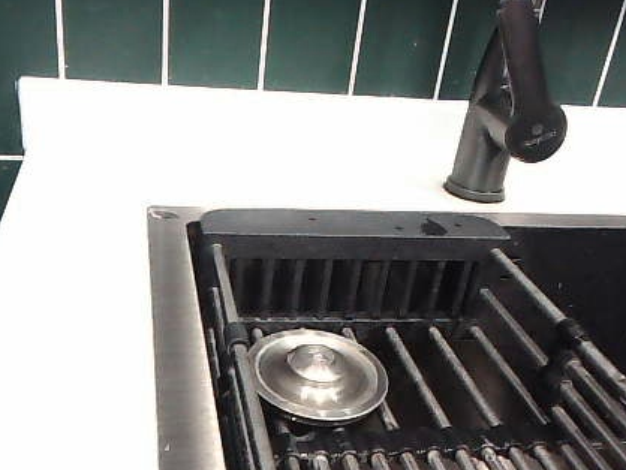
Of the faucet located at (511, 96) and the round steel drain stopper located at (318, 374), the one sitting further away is the faucet.
